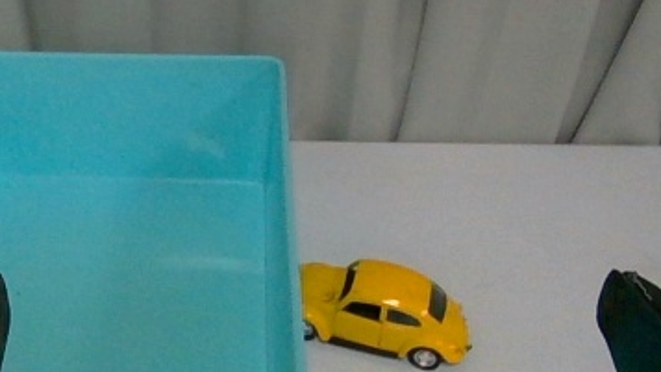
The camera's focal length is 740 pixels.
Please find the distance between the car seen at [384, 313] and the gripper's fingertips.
317 mm
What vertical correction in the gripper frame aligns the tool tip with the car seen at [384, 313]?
down 219 mm
